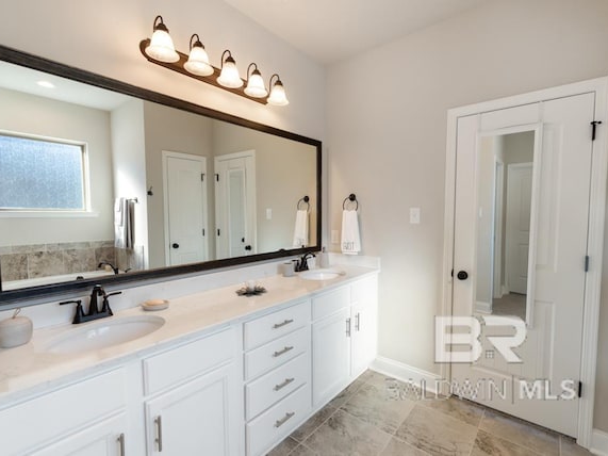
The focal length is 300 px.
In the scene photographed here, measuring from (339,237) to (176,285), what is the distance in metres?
1.51

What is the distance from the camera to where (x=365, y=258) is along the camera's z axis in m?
2.61

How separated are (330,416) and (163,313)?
52.2 inches

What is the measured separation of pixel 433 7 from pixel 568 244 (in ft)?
5.64

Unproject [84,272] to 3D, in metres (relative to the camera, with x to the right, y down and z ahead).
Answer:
(-1.02, 0.21, 1.41)

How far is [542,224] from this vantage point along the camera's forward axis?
71.4 inches

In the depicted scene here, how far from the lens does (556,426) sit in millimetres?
1825

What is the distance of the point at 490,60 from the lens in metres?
1.95

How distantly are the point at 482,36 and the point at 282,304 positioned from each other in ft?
7.04

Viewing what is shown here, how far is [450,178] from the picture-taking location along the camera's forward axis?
2123mm

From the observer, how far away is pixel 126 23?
1.52 m

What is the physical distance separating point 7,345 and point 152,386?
527 millimetres

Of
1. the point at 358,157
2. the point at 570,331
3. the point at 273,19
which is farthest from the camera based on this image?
the point at 358,157

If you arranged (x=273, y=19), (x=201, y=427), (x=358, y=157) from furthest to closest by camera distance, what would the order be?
(x=358, y=157) > (x=273, y=19) > (x=201, y=427)

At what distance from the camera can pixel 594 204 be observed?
64.5 inches

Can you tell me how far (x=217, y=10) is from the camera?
190 cm

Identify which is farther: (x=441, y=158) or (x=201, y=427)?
(x=441, y=158)

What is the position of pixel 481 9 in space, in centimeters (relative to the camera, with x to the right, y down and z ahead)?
(117, -144, 197)

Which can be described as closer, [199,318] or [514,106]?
[199,318]

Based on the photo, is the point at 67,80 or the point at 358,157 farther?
the point at 358,157

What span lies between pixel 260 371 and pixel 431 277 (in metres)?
1.43

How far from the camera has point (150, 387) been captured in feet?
3.83

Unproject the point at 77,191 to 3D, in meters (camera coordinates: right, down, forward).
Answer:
(-1.05, -0.17, 1.40)
